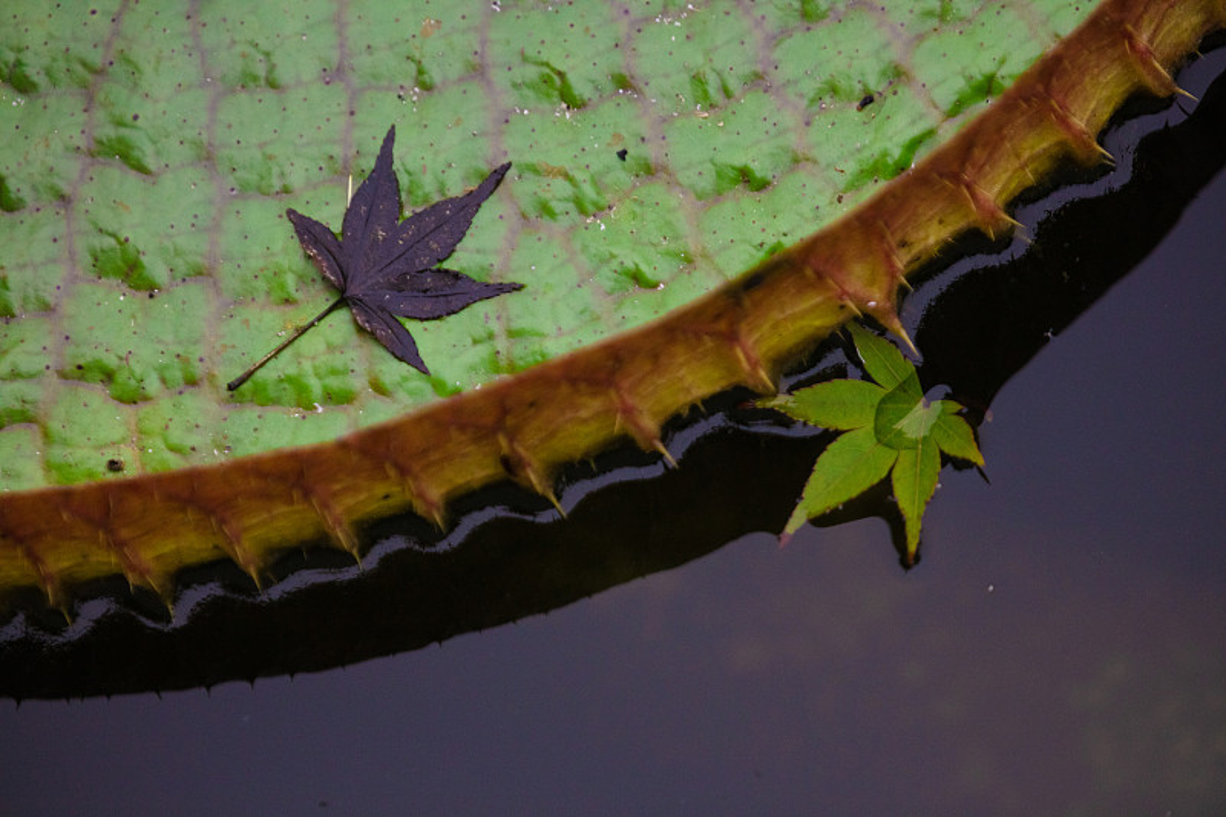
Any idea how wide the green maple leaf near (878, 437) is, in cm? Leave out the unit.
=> 5.9
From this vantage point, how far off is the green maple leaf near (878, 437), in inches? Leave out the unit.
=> 13.1
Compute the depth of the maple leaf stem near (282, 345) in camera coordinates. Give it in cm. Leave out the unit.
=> 30.0
